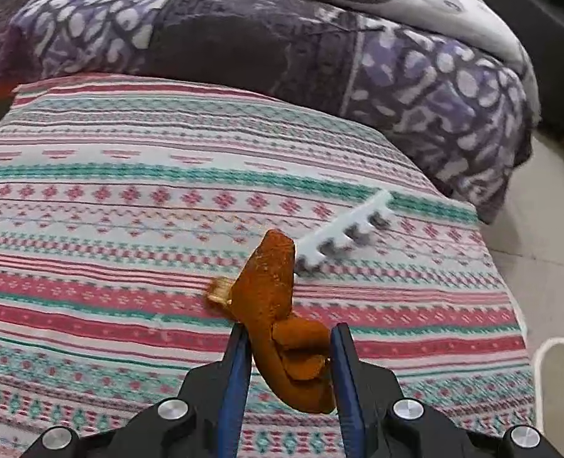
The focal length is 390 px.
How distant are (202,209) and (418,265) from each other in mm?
194

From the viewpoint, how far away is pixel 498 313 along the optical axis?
0.996ft

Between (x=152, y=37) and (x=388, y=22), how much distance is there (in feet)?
1.032

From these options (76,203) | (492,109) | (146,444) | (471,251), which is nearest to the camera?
(146,444)

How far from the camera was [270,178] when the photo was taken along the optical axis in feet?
1.141

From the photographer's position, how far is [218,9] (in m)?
0.441

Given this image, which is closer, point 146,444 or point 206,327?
point 146,444

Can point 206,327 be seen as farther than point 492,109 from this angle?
No

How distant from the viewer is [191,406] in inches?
2.96

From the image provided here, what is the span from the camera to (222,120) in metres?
0.409

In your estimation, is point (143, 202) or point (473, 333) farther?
point (143, 202)

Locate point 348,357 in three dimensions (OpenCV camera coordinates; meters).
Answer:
(0.017, 0.034, 0.097)

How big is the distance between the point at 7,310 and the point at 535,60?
57.81 inches

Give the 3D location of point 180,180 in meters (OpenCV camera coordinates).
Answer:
(-0.091, -0.044, 0.337)

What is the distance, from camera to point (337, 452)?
0.727ft

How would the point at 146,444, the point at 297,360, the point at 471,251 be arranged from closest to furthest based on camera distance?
the point at 146,444 < the point at 297,360 < the point at 471,251

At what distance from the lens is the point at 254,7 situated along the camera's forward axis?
1.457ft

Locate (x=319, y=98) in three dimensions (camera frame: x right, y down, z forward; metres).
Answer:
(0.047, -0.167, 0.474)

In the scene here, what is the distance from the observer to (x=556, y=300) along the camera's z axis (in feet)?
2.141

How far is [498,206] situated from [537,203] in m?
0.432

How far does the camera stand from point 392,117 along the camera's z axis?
1.571ft

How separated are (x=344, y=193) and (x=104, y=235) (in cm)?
21.8

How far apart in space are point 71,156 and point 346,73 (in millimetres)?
335
